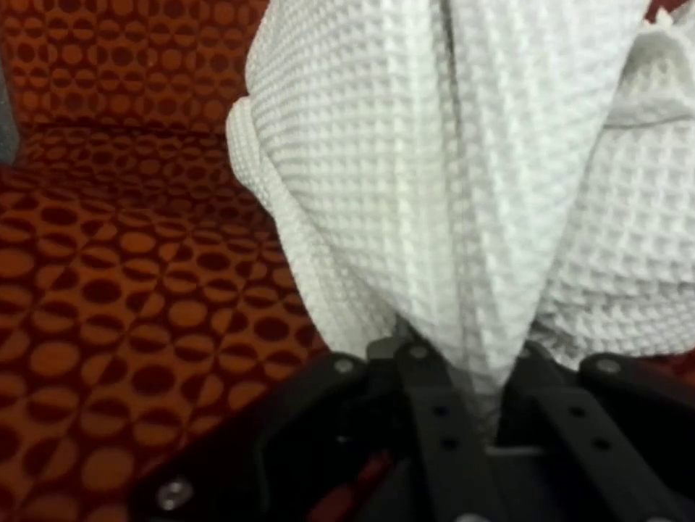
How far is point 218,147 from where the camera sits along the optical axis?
34.8 cm

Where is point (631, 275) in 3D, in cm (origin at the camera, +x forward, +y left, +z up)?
(12.8, -6.8, -0.4)

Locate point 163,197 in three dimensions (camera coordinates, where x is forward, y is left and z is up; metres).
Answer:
(0.332, 0.115, 0.040)

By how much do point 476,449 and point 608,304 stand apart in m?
0.07

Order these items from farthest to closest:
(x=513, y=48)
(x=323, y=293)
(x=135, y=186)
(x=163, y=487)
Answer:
(x=135, y=186) > (x=323, y=293) > (x=513, y=48) > (x=163, y=487)

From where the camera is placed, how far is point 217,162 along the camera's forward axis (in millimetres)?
345

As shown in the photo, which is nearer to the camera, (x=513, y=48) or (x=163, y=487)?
(x=163, y=487)

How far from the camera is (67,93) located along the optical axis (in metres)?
0.33

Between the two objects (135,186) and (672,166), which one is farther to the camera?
(135,186)

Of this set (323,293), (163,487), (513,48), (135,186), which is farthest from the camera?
(135,186)

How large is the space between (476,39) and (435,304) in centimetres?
5.9

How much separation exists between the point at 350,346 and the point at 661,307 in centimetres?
8.4

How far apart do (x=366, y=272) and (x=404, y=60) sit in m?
0.05

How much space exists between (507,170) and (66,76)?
309mm

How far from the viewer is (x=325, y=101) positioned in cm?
13.5

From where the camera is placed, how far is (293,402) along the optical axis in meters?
0.11

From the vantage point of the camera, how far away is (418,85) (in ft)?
0.39

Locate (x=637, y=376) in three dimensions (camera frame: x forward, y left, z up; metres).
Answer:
(0.116, -0.062, -0.025)

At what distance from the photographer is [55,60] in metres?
0.32

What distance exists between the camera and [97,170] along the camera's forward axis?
33.1 cm

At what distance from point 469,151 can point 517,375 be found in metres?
0.05

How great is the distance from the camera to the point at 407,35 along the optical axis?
0.387 ft

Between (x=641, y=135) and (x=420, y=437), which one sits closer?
(x=420, y=437)
